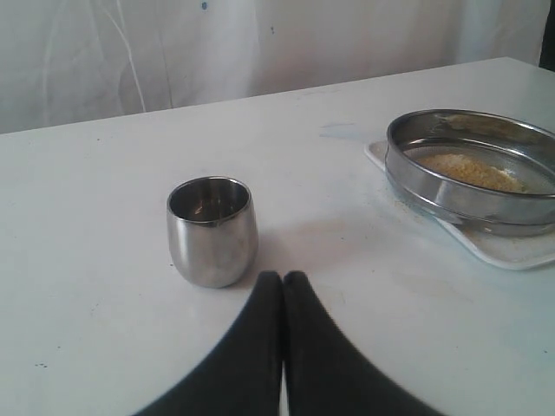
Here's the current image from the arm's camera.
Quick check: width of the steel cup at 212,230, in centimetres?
7.1 cm
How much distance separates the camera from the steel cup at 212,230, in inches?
12.3 in
